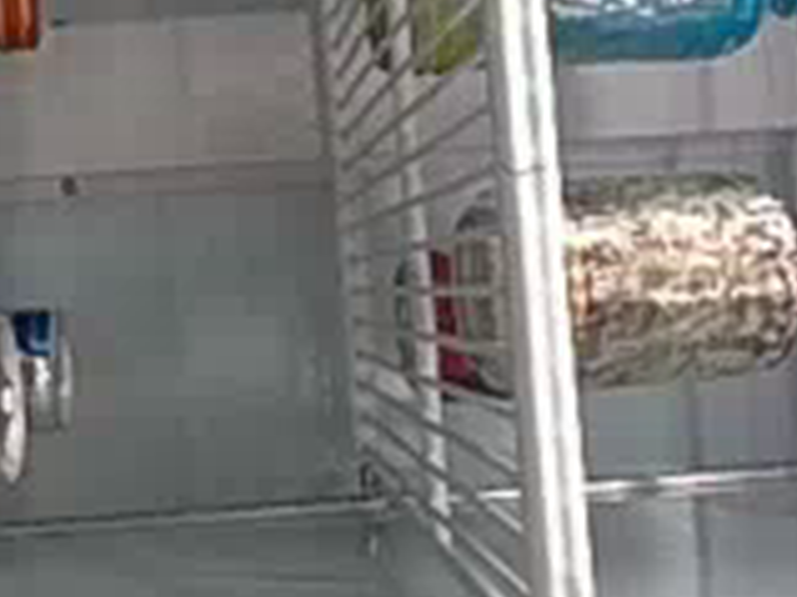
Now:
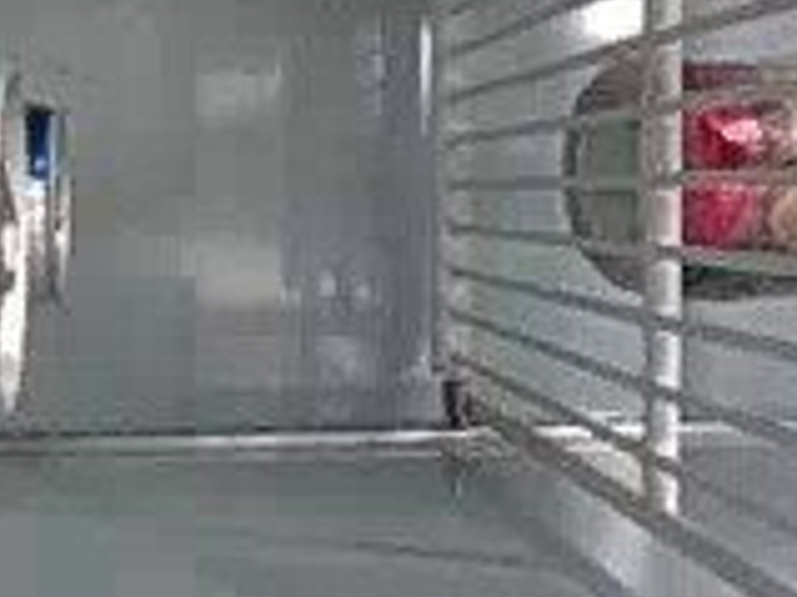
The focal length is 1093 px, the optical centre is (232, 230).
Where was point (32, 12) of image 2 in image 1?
[55, 218]
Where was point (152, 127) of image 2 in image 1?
[143, 294]
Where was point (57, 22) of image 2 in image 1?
[73, 223]
